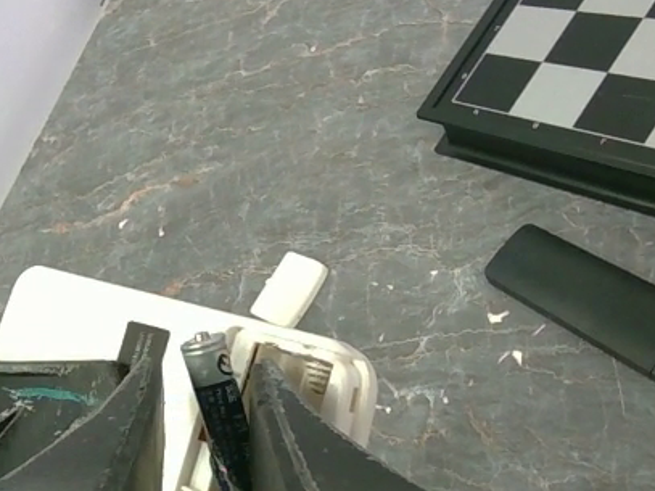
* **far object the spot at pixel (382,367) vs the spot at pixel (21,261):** the spot at pixel (21,261)
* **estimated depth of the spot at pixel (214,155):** 55 cm
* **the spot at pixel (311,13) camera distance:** 58 cm
